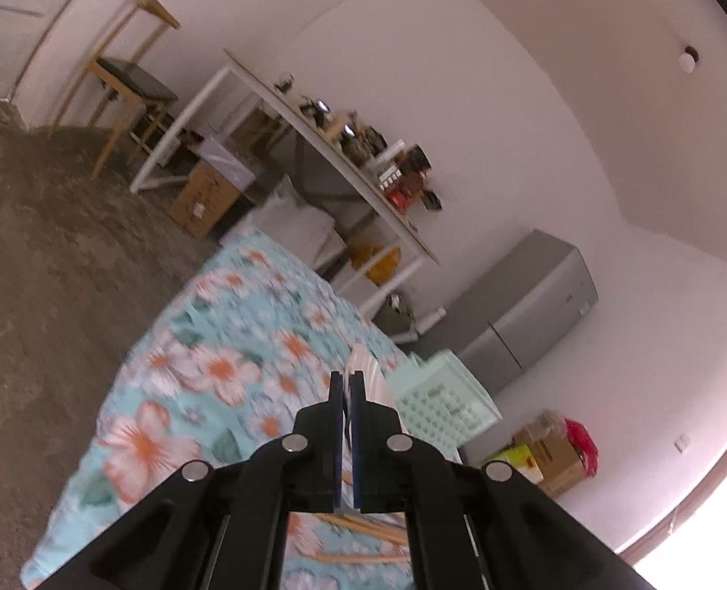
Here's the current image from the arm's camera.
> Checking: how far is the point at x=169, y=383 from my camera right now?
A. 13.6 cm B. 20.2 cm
B
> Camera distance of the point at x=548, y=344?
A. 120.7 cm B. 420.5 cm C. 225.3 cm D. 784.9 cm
C
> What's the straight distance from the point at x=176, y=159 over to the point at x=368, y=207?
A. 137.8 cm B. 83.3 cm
A
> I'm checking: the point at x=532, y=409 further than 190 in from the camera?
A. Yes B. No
B
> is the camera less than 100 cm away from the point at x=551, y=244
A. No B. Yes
A
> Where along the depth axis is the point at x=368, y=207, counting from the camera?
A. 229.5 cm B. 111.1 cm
A
